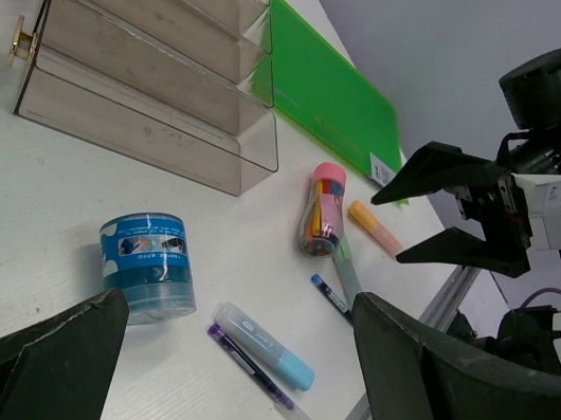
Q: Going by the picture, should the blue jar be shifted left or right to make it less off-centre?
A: right
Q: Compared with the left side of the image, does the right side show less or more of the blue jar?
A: less
